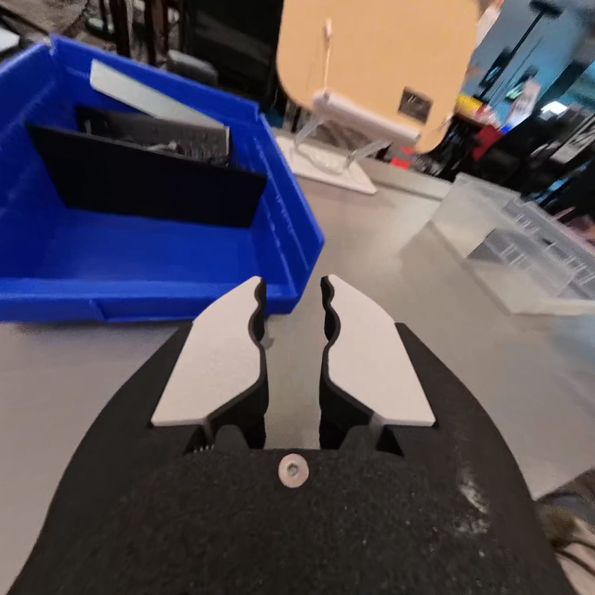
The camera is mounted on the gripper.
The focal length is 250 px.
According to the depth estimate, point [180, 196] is 26.3 cm from the camera.
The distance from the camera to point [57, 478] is 13.4 cm.
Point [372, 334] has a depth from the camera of 8.8 cm.
